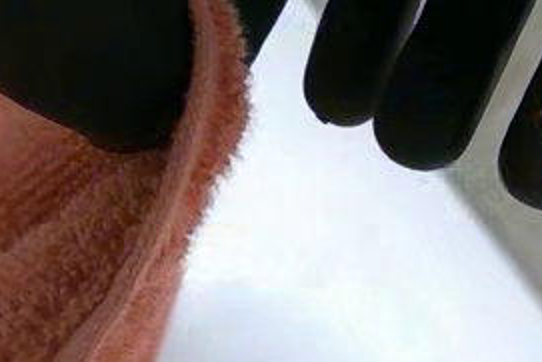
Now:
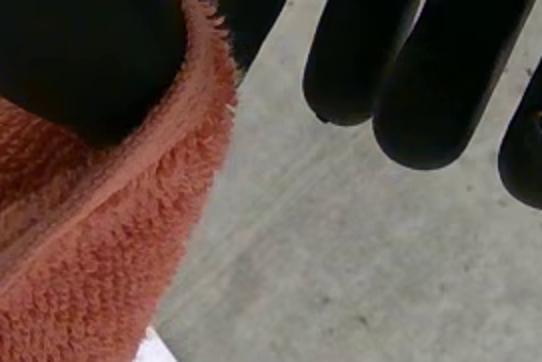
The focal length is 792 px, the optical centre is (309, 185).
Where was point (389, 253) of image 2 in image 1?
out of view
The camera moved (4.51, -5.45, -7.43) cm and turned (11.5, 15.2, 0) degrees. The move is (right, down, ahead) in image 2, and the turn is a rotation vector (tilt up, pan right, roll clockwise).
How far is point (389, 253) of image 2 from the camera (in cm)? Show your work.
In image 1: out of view, so can't triangulate
Estimated depth ≈ 71.4 cm
